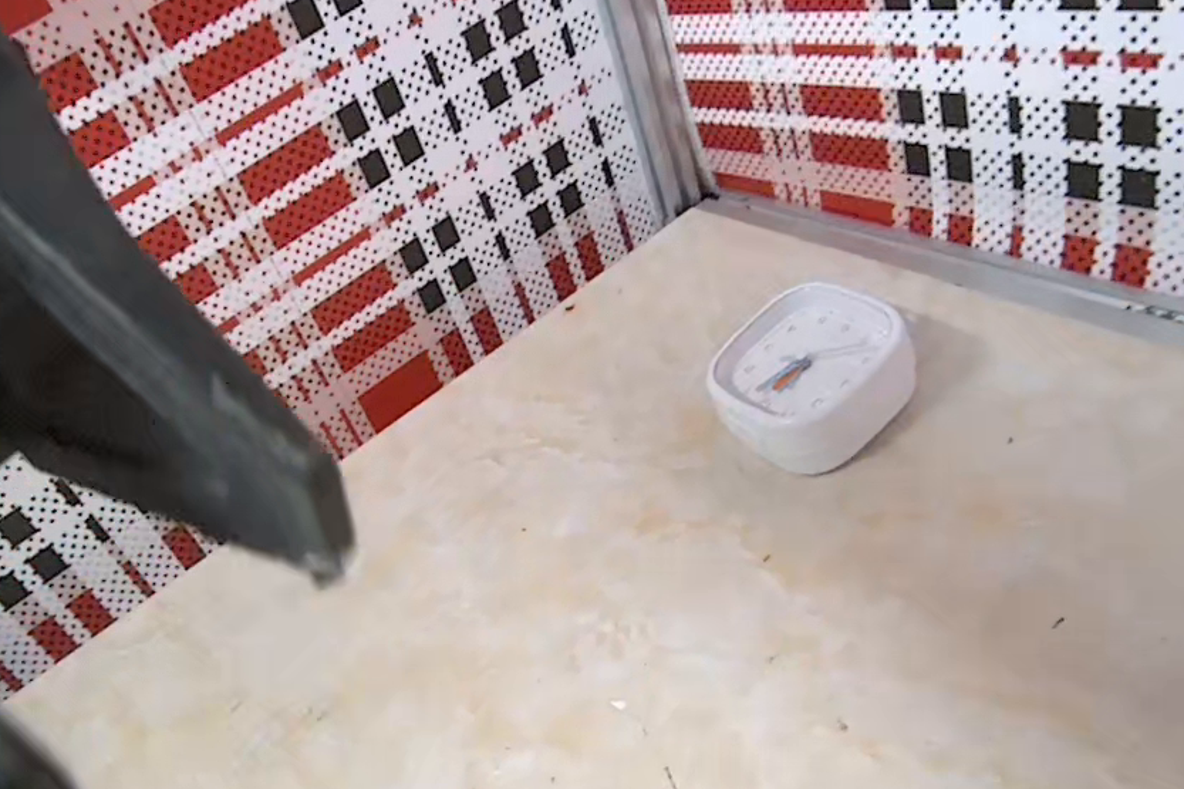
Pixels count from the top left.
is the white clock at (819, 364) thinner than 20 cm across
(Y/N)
Y
